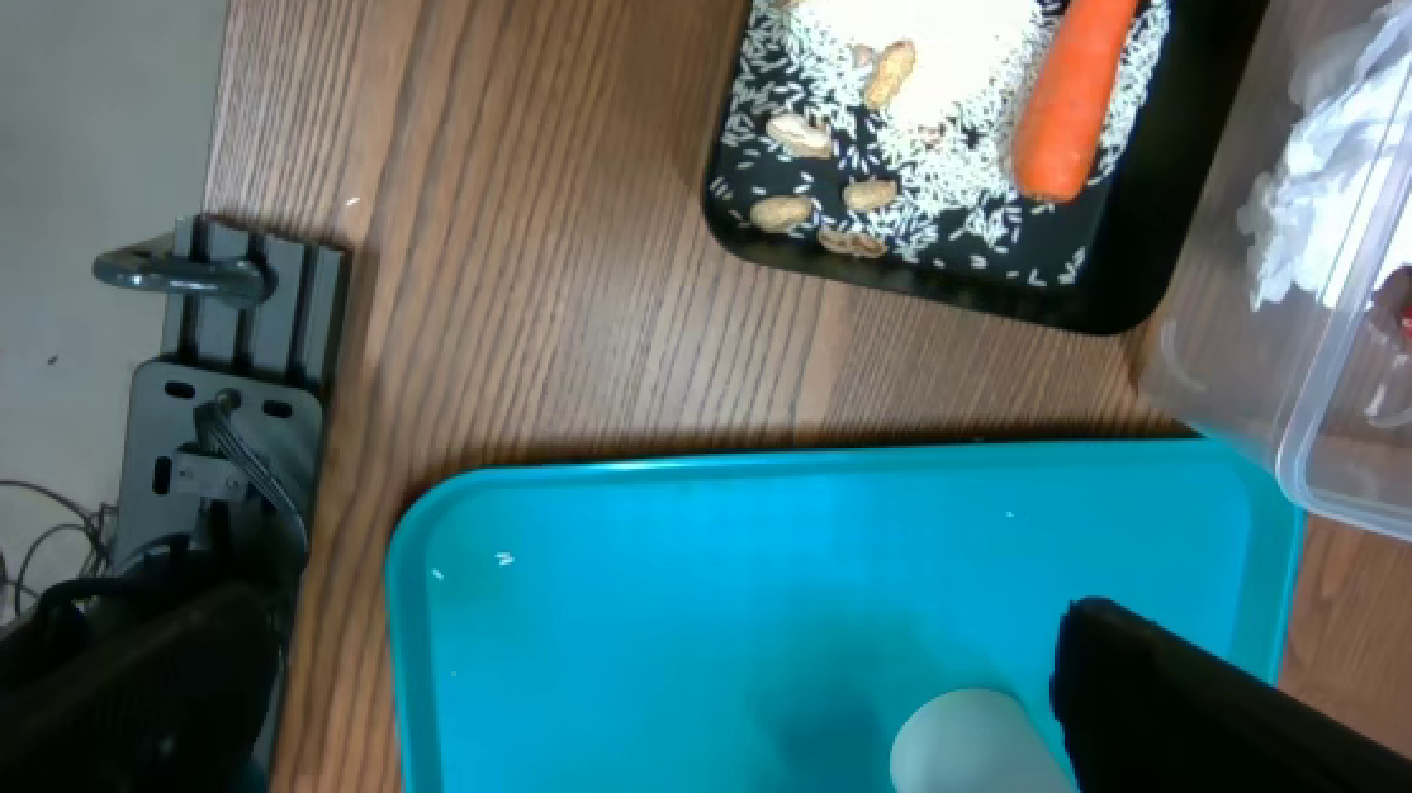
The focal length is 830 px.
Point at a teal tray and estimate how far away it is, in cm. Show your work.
Location: (683, 624)
Endpoints: (393, 638), (1288, 604)
Apparent span = √((1288 - 393)² + (638 - 604)²) = 896 px
Physical span ≈ 41.5 cm
Distance from the camera = focal length · physical span / apparent span = 830 · 41.5 / 896 = 38.4 cm
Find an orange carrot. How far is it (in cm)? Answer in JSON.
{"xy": [1060, 125], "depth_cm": 31.0}
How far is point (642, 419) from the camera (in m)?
0.351
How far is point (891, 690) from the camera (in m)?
0.393
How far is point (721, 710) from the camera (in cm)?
38.6
